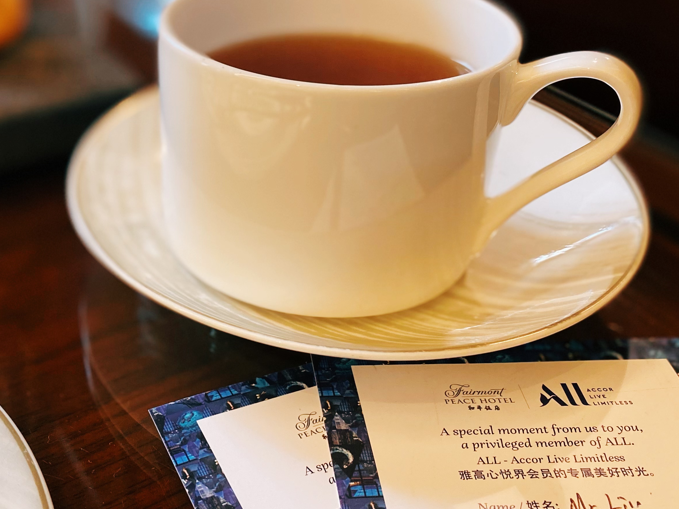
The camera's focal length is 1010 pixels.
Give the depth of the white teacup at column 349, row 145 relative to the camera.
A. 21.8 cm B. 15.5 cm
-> A.
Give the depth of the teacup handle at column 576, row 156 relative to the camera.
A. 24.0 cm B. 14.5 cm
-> A.
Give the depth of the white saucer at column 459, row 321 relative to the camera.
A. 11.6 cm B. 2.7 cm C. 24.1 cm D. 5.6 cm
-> C.
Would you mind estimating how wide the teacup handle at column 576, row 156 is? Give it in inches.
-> 1.1 in
